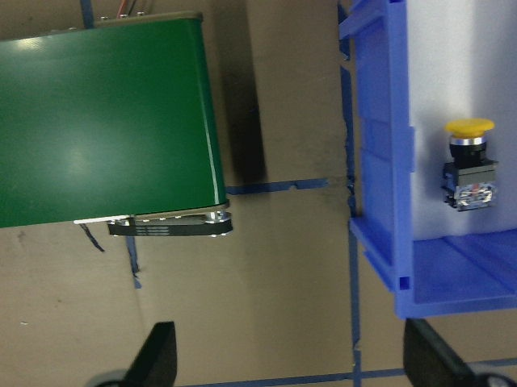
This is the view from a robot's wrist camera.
- To get the white foam farther from the gripper, should someone slide it right or left in the camera image?
- right
- Starting from the centre of the picture, which direction leads toward the white foam, right or left?
- right
- Which side should I shove the yellow-capped button near (471, 128) from, left or right, so it slides out of the frame across the more distant side edge?
- right
